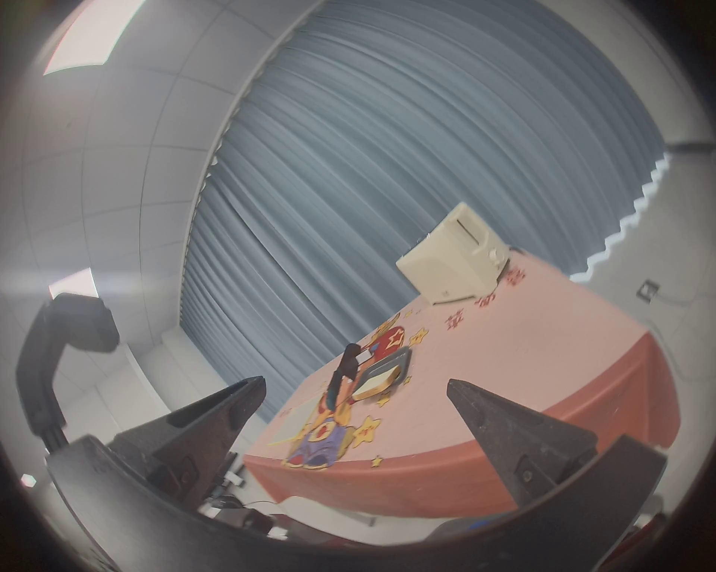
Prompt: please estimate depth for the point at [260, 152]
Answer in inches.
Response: 50.4 in

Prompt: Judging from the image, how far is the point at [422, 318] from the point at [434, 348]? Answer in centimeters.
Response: 16.8 cm

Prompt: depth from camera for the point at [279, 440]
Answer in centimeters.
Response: 53.6 cm

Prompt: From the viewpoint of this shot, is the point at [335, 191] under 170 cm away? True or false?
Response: True

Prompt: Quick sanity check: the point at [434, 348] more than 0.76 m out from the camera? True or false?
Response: False

